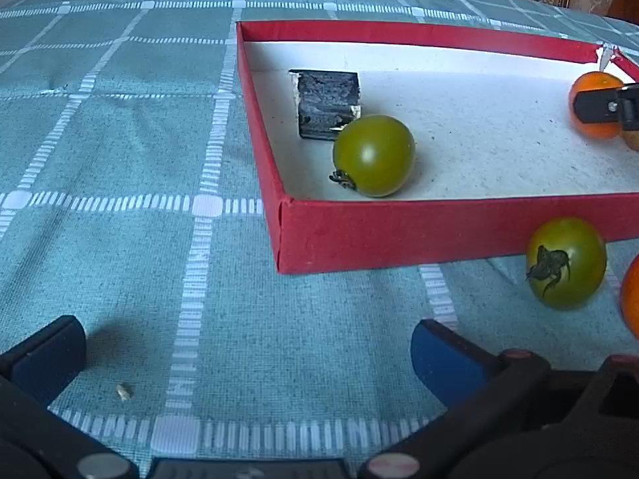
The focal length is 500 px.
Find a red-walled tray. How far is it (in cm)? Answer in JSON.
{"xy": [420, 73], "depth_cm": 32.3}
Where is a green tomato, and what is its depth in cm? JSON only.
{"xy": [371, 148], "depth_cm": 19.6}
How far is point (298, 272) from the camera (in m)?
0.178
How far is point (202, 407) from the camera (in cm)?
13.8
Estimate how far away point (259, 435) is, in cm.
13.0
